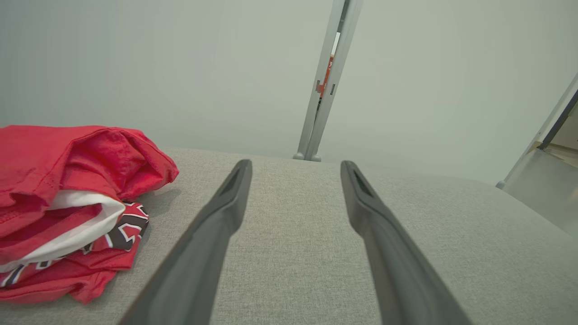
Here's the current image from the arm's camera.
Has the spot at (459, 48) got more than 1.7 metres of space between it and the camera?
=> nope
